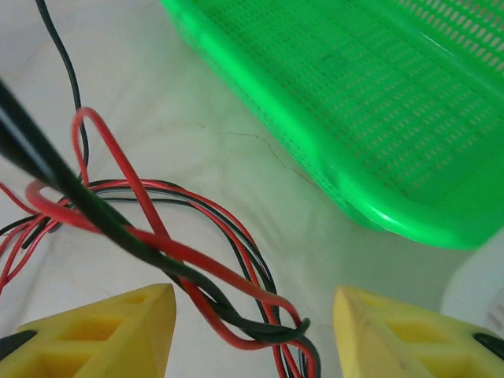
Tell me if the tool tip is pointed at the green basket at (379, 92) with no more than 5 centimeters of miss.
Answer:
Nope.
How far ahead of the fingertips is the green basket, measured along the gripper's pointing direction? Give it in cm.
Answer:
About 22.5 centimeters.
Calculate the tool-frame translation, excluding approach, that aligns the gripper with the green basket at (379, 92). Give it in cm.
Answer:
Right by 11.5 centimeters and up by 2.4 centimeters.
